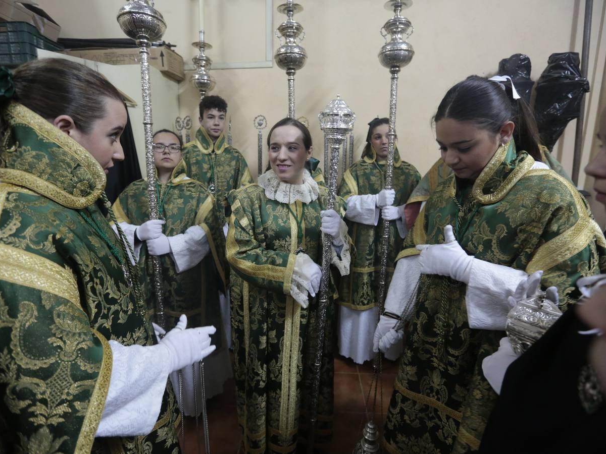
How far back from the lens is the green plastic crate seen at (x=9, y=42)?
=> Roughly 2173 millimetres.
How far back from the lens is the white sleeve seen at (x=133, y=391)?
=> Roughly 803 millimetres.
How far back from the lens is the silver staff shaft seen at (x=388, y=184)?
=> Roughly 1678 millimetres.
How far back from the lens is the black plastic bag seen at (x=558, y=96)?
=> Roughly 2172 millimetres.
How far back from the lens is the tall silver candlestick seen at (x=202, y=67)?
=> Roughly 2350 millimetres.
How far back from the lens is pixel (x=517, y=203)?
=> Roughly 1017 millimetres.
